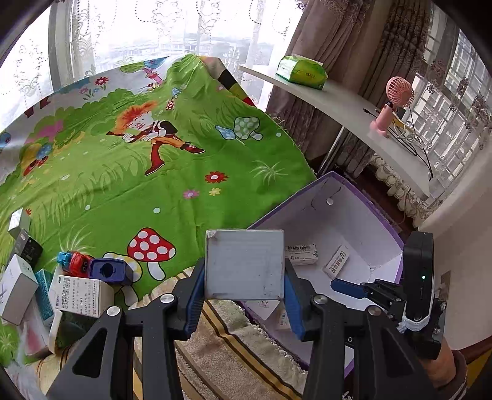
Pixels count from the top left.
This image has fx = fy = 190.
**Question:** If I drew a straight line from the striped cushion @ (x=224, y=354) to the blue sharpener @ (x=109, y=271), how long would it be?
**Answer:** I get 15.0 centimetres.

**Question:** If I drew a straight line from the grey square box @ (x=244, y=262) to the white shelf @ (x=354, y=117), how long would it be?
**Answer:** I get 50.1 centimetres.

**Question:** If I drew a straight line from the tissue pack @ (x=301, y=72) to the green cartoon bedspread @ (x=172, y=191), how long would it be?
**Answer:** I get 49.1 centimetres.

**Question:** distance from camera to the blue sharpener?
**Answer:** Its depth is about 16.6 centimetres.

